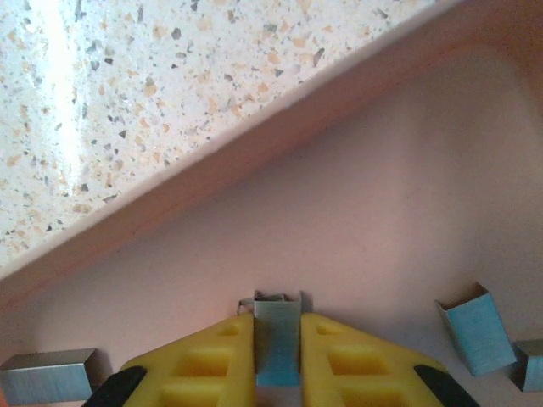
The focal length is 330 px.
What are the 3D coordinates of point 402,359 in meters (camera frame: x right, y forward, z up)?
(0.025, 0.065, -0.030)

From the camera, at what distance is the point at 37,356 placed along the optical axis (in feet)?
0.310

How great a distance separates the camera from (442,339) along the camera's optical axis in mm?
95

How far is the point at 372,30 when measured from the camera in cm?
7.6

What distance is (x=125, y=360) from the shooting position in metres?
0.096

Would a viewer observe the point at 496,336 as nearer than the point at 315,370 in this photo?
No

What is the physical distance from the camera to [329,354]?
69mm

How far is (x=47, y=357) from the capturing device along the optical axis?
0.094m

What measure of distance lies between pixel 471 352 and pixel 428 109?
66 millimetres

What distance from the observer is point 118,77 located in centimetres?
7.9

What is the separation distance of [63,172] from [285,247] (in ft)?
0.199

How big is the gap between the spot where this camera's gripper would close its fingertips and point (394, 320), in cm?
3.3

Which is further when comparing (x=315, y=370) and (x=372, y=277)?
(x=372, y=277)

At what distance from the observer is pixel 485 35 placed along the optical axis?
0.074 metres

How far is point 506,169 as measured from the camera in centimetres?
8.4

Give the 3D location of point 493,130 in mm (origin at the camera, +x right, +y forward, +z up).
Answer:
(55, 82, 19)

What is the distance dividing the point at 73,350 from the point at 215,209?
0.060 meters

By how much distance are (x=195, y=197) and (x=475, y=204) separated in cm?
7.3

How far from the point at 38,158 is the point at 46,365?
2.25 inches

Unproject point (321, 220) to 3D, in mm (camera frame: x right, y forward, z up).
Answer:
(13, 87, -3)

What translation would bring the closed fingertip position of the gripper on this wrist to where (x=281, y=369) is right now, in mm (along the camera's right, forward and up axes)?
(1, -6, -8)

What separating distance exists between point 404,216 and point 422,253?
1.2 cm

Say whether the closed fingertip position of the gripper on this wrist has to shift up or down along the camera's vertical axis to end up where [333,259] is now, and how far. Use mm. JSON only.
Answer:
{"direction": "up", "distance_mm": 21}

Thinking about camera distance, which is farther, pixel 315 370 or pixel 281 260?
pixel 281 260

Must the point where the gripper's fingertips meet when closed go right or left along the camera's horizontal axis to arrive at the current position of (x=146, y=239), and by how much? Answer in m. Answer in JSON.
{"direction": "left", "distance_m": 0.035}
